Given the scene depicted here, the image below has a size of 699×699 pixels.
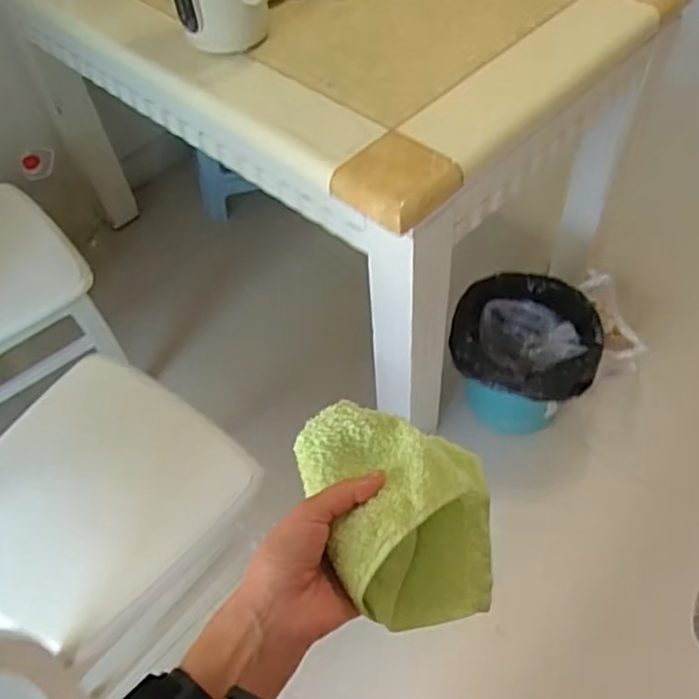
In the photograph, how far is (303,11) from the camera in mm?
1148

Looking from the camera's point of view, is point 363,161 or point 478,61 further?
point 478,61

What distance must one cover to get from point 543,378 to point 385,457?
31.08 inches

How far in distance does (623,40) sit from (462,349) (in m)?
0.579

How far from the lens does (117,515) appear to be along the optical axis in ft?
3.604

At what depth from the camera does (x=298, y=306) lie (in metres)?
1.919

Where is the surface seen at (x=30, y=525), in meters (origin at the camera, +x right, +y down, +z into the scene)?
(-0.505, 0.279, 1.049)

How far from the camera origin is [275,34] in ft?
3.633

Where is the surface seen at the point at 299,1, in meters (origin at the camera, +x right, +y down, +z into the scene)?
(-0.089, -0.614, 1.169)

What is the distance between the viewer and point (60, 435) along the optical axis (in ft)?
3.613

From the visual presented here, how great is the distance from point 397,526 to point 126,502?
0.826 meters

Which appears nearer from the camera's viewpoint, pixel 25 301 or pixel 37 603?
pixel 37 603

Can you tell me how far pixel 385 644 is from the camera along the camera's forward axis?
1.143 m

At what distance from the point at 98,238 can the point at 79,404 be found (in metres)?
0.861

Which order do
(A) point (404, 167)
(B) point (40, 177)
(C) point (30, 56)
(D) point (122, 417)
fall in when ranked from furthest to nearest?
(B) point (40, 177) > (C) point (30, 56) > (D) point (122, 417) > (A) point (404, 167)

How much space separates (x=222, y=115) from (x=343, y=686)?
97.5 centimetres

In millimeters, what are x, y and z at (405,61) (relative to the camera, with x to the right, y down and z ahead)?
(87, -449, 1034)

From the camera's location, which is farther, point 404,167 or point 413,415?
point 413,415

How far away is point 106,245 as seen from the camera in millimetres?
1868

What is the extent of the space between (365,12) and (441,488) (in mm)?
969

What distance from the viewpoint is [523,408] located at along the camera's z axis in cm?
141.7

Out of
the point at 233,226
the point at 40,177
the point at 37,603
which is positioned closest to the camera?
the point at 37,603

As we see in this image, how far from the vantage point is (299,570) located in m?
0.397
